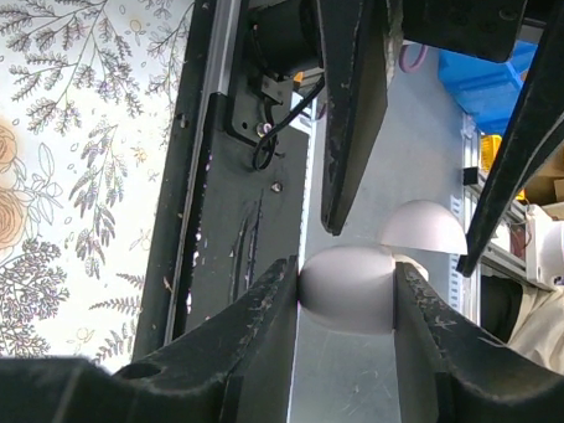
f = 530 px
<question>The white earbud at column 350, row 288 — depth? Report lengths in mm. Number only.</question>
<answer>133</answer>
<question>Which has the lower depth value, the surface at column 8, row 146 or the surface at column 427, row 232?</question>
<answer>surface at column 427, row 232</answer>
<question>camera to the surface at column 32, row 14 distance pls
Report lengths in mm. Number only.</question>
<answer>351</answer>
